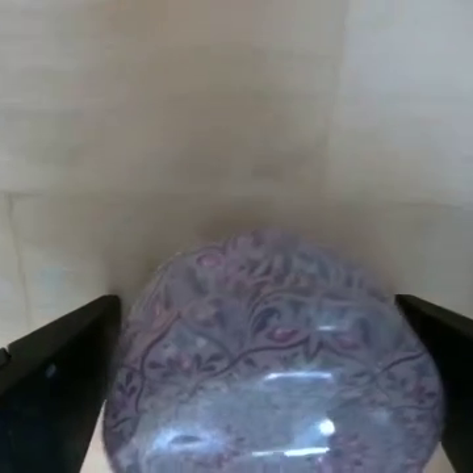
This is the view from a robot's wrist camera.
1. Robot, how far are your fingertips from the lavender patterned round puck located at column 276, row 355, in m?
0.035
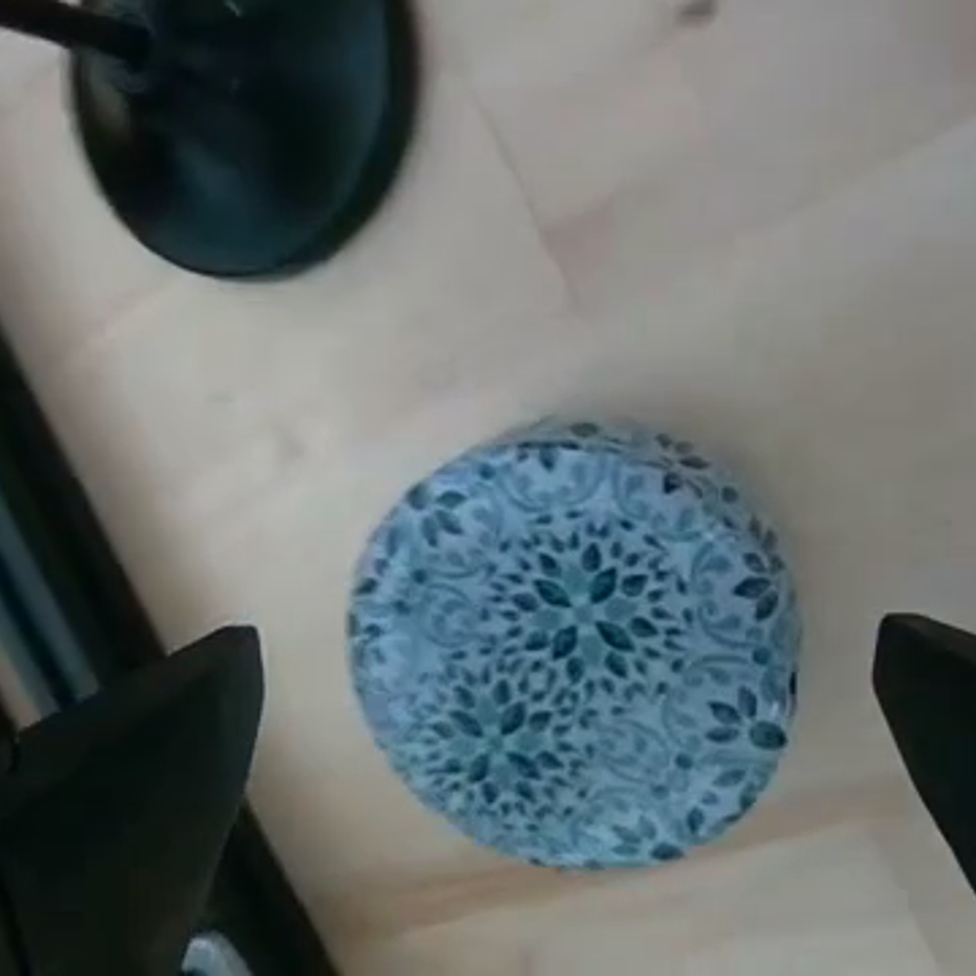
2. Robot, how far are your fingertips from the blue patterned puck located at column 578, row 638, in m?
0.014
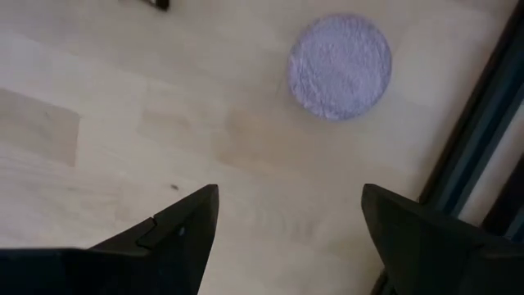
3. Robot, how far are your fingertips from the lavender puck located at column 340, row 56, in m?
0.097
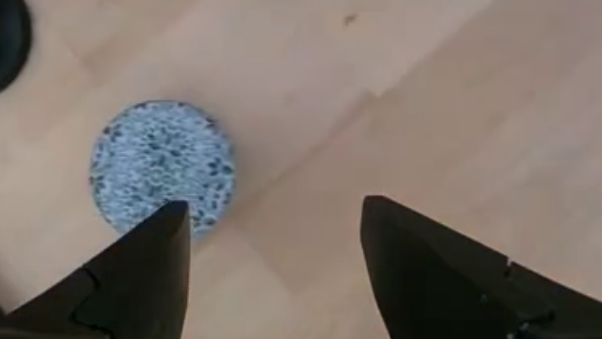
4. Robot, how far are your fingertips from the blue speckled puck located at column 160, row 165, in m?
0.122
